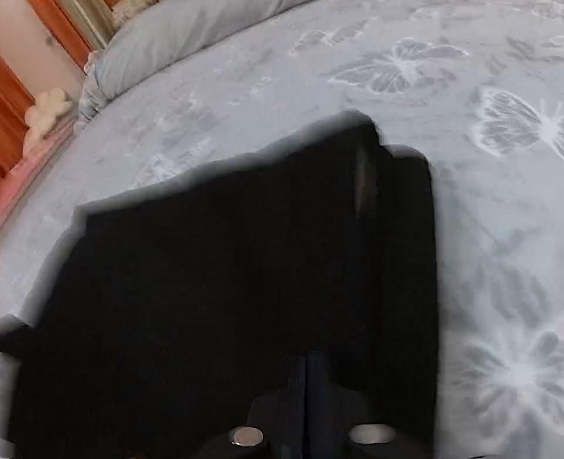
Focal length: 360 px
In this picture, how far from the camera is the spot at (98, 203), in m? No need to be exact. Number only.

0.46

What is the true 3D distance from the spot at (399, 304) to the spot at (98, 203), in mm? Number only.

446

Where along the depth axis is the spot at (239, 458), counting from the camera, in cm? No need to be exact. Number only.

7

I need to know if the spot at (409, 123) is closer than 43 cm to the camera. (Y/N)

Y

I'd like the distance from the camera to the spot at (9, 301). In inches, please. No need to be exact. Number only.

18

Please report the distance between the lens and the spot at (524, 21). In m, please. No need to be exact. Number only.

0.30

